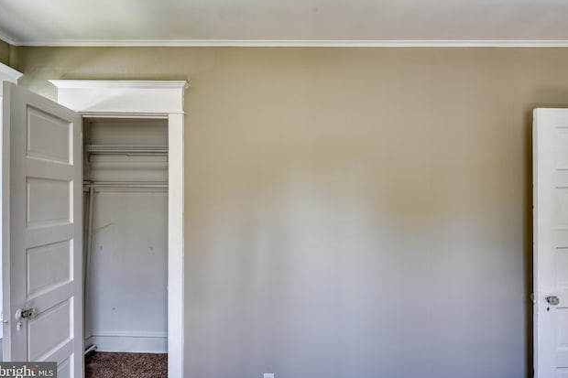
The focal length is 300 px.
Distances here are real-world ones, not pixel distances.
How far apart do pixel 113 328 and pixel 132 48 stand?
2595 mm

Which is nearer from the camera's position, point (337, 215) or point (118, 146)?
point (337, 215)

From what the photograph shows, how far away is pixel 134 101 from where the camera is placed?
82.2 inches

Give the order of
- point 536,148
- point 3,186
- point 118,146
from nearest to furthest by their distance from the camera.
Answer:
point 3,186 < point 536,148 < point 118,146

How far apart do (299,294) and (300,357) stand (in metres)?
0.44

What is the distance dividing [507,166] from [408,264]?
39.2 inches

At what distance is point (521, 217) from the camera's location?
2.09 meters

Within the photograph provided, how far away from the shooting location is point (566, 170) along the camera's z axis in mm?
1954

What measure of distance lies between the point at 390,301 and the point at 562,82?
1.98m

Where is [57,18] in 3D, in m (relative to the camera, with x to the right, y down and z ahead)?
(-1.41, -1.06, 1.85)

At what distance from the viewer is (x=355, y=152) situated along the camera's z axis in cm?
211

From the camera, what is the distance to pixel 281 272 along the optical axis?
2.11 m

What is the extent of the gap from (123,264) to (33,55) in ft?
6.23

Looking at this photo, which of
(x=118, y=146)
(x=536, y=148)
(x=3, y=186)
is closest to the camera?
(x=3, y=186)

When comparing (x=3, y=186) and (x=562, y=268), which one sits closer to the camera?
(x=3, y=186)

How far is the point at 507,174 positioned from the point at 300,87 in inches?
62.7

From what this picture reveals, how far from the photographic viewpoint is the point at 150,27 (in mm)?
1931

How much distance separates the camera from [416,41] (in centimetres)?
208

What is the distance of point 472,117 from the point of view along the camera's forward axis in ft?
6.90

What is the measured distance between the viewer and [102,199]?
9.67 feet

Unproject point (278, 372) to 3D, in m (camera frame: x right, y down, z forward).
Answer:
(-0.03, 1.29, 2.09)

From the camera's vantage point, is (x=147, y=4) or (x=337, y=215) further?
(x=337, y=215)

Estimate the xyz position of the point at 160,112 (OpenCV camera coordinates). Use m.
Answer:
(-0.87, -0.54, 2.10)
